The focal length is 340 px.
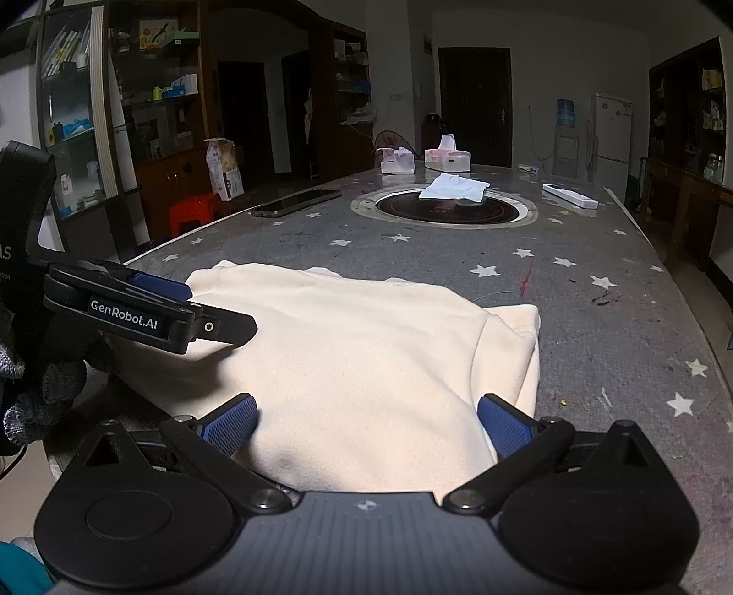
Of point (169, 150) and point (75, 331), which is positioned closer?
point (75, 331)

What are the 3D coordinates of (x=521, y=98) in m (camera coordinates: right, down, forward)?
(2.115, -2.995, 3.584)

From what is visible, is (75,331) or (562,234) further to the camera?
(562,234)

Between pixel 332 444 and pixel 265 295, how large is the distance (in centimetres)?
14.3

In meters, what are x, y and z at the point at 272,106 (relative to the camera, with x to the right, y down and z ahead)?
(-1.403, -3.157, 4.260)

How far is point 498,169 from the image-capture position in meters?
0.88

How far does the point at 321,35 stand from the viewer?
9.283 feet

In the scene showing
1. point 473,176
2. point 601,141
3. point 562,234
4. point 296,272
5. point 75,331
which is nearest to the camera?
point 75,331

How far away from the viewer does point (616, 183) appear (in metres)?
3.17

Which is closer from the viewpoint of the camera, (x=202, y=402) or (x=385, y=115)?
(x=202, y=402)

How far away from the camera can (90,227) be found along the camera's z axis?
53.88 inches

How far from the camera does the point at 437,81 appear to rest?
12.964ft

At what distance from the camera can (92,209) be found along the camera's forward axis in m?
1.21

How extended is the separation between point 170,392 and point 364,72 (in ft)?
15.17

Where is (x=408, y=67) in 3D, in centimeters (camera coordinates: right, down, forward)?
(52.7, -310.1, 335.7)

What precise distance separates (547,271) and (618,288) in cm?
7.7

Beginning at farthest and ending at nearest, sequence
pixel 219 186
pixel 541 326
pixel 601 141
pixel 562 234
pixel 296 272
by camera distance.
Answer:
1. pixel 601 141
2. pixel 219 186
3. pixel 562 234
4. pixel 296 272
5. pixel 541 326

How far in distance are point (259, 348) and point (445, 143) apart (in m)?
0.88

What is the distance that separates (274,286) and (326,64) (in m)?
3.99

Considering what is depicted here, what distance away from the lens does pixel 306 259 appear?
0.34m

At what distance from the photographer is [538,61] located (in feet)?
10.30

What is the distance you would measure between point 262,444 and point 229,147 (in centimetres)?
241.1

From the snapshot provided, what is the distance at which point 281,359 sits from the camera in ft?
0.56
